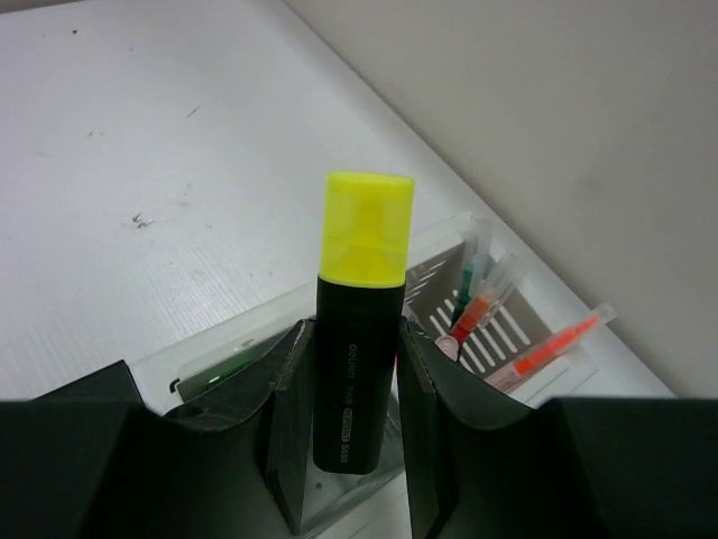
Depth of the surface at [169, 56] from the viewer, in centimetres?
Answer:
44.7 centimetres
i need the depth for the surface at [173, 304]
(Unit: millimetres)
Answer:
317 millimetres
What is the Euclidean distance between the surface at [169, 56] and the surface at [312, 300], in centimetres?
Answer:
37.8 centimetres
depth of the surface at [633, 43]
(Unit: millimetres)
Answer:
283 millimetres
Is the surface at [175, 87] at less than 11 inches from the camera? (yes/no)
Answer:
no
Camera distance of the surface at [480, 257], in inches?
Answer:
9.3 inches
